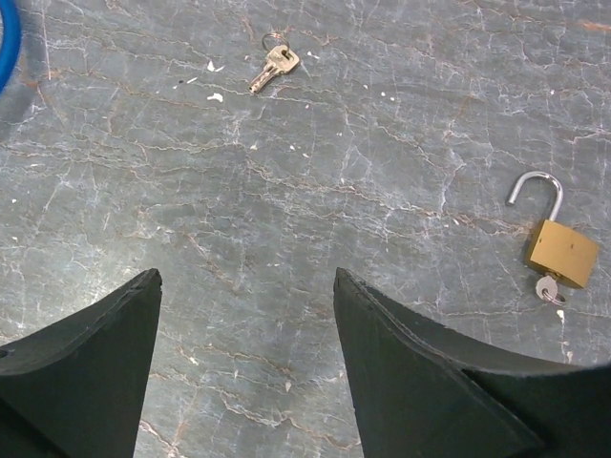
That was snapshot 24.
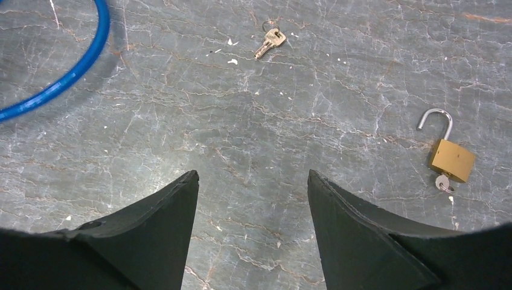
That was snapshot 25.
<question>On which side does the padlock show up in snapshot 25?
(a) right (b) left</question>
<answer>(a)</answer>
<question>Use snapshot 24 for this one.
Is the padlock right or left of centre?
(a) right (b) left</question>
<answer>(a)</answer>
